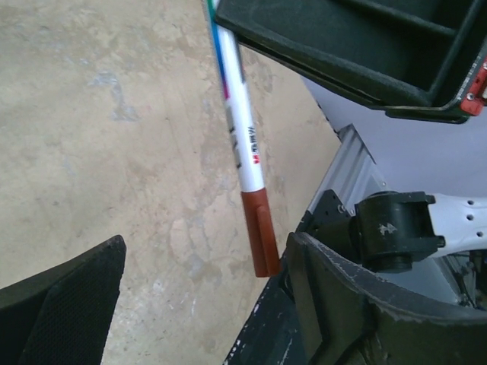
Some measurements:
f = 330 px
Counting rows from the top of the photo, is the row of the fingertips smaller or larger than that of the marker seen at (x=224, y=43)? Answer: The row number is larger for the fingertips.
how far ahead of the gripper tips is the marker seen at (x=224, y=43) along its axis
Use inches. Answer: About 1.4 in along the axis.
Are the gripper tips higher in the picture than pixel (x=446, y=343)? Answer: Yes.
